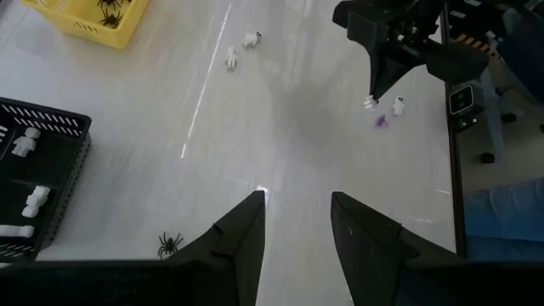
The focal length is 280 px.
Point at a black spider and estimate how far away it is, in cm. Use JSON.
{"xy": [171, 243], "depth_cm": 33.2}
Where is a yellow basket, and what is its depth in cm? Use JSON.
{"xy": [78, 19], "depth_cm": 33.2}
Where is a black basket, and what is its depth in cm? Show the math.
Pixel: (49, 168)
Edge pixels: (45, 107), (45, 246)
Size in pixels = 246 - 107 = 139 px
True size ~ 14.5 cm
Distance = focal length * true size / size in pixels = 280 * 14.5 / 139 = 29.2 cm
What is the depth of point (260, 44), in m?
0.446
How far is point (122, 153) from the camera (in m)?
0.349
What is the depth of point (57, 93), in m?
0.351
